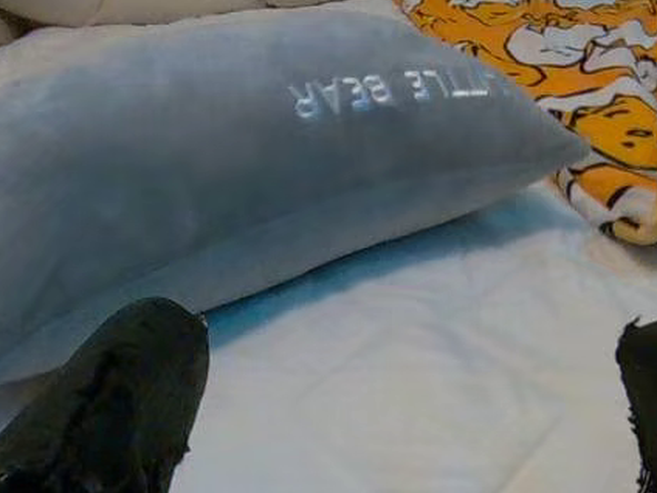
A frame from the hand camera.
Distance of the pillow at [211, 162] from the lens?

About 320 mm

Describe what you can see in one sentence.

A grey-blue pillow with upside-down white lettering lies on a white sheet-like surface, with an orange and white patterned fabric at the upper right and my dark gripper fingers at the lower edges.

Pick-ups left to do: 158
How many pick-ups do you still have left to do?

I have 158 pick-ups left to do.

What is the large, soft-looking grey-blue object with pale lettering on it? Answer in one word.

Pillow

